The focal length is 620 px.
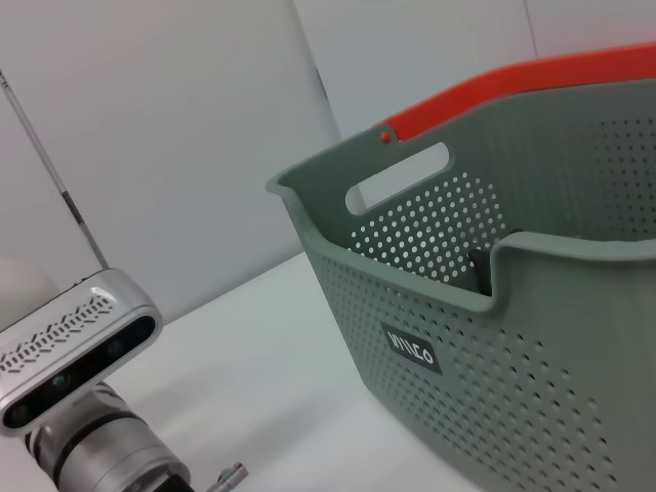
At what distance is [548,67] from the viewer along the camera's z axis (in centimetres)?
50.9

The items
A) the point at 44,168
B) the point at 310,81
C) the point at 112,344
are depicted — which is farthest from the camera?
the point at 310,81

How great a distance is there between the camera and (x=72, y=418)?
37.3 cm

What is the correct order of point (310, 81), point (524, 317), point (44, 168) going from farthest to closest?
1. point (310, 81)
2. point (44, 168)
3. point (524, 317)

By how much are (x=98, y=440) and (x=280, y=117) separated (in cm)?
59.4

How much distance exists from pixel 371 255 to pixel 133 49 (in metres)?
0.442

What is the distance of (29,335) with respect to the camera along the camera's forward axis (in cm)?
34.1

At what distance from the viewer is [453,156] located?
561 mm

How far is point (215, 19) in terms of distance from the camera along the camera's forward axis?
80.9 centimetres

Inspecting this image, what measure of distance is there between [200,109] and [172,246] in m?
0.188

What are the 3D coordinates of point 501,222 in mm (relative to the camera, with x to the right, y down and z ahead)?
(158, -23, 586)

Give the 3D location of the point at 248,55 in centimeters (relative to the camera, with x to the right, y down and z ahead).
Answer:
(-11.5, -25.8, 83.7)

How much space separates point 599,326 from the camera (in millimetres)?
222

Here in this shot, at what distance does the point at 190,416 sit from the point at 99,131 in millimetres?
385

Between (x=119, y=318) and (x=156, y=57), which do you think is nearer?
(x=119, y=318)

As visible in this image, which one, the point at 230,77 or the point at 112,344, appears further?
the point at 230,77

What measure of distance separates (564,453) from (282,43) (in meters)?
0.704

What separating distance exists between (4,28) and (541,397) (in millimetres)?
715

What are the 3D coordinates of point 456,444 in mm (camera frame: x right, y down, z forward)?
(74, 119, 376)

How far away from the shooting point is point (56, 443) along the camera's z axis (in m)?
0.365

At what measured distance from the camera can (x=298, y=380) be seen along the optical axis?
59.4 centimetres

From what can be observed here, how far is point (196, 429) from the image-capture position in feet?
1.911

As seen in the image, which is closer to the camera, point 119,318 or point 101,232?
point 119,318
